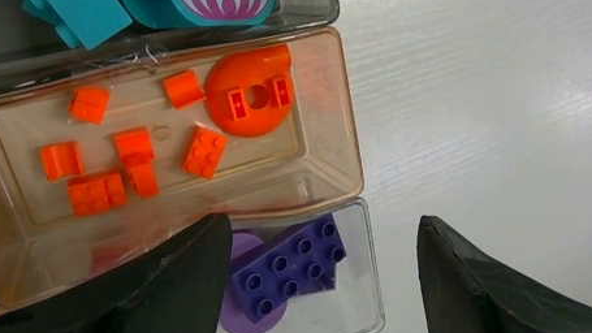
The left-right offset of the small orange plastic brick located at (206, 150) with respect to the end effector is 6.3 cm left.
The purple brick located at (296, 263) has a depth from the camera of 26.3 cm.
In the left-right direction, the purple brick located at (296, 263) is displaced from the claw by 1.8 cm left.
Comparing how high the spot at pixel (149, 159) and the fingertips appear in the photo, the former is higher.
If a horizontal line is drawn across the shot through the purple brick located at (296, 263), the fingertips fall above it.
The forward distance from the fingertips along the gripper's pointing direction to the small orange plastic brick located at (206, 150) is 9.0 cm.
